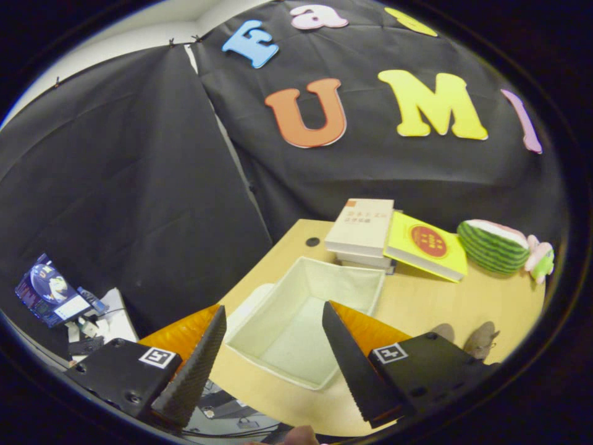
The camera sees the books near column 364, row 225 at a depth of 53.9 cm.
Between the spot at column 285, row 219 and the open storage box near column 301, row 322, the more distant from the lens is the spot at column 285, row 219.
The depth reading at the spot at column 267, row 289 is 53.0 cm.
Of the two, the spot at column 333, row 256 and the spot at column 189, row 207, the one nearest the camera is the spot at column 333, row 256.
